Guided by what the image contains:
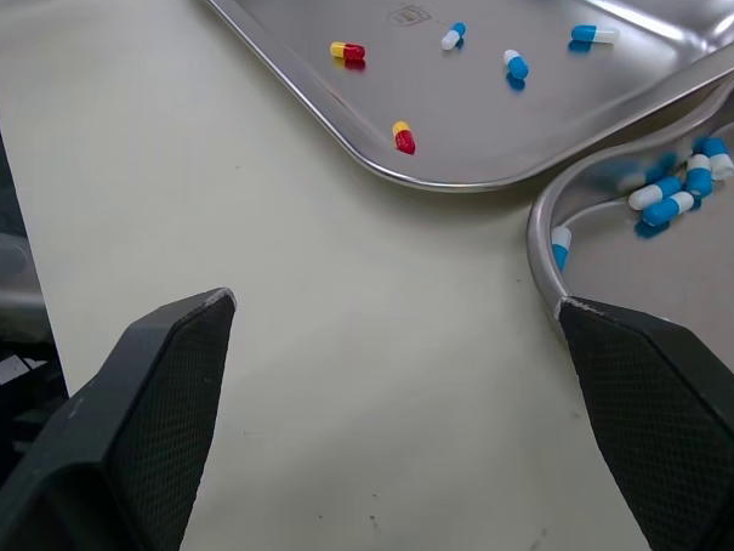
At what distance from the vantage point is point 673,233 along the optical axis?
0.544 feet

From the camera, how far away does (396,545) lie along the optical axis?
0.117 metres

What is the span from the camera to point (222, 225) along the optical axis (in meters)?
0.188

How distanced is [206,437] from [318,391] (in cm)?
6.4

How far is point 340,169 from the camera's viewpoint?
0.663 feet

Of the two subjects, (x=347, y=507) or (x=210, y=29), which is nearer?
(x=347, y=507)

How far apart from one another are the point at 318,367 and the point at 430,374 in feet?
0.114

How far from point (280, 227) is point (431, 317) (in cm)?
7.0

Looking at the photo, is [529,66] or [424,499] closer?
[424,499]

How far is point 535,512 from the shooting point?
114 mm

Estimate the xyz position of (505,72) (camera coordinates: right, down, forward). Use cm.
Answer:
(6.9, -10.2, 23.7)

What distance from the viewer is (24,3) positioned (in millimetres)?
323

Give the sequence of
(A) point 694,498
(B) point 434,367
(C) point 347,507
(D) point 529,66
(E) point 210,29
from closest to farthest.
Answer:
(A) point 694,498
(C) point 347,507
(B) point 434,367
(D) point 529,66
(E) point 210,29

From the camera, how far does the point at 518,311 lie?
156mm

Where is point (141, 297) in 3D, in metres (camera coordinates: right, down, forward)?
(-0.082, 0.008, 0.171)

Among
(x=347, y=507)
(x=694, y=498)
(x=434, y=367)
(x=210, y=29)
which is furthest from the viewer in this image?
(x=210, y=29)

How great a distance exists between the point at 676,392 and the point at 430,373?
0.275ft

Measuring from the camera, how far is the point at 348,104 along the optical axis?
0.725ft

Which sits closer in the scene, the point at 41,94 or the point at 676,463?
the point at 676,463

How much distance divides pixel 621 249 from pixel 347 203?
101mm

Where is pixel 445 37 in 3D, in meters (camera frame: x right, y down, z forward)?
(0.041, -0.124, 0.246)

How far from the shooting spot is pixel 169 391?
67 mm
